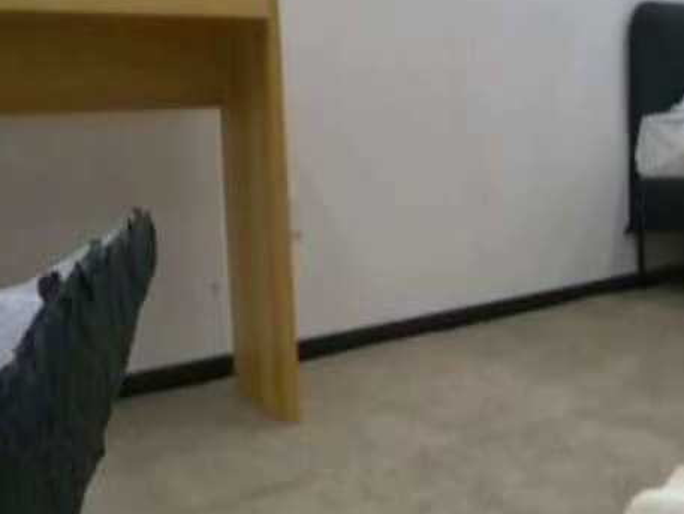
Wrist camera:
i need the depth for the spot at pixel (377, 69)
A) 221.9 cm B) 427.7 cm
A
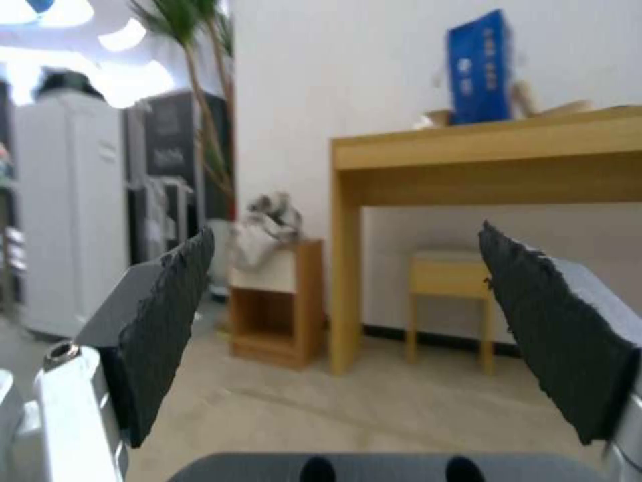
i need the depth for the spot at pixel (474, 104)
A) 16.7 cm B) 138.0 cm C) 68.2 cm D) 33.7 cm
B
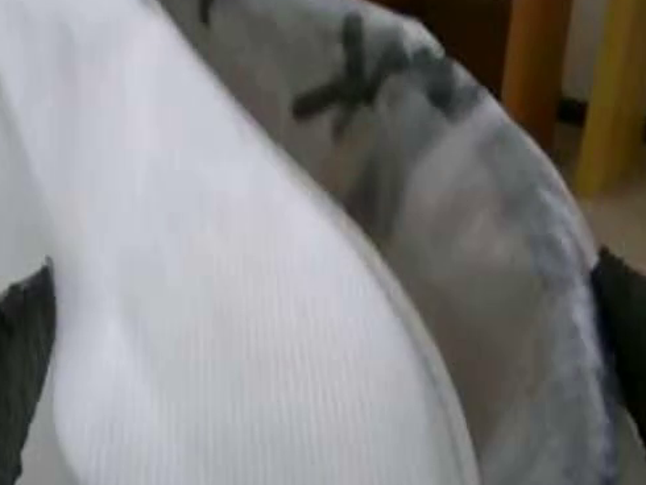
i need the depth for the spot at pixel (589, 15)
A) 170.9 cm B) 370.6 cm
A
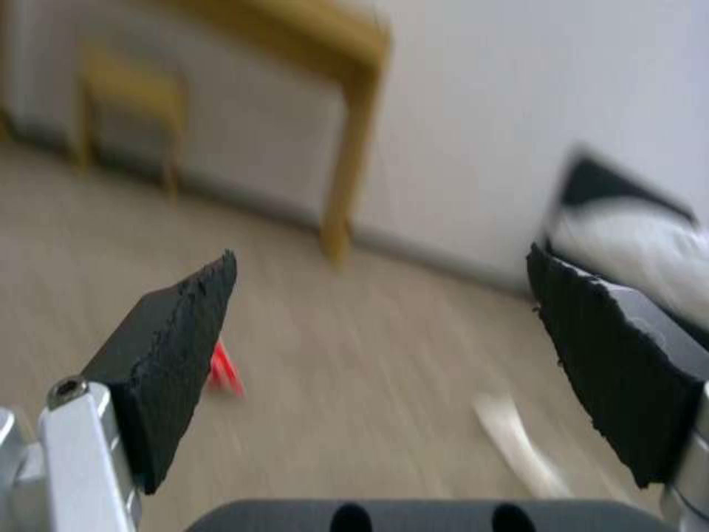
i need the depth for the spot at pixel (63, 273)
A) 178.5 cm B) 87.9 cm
B
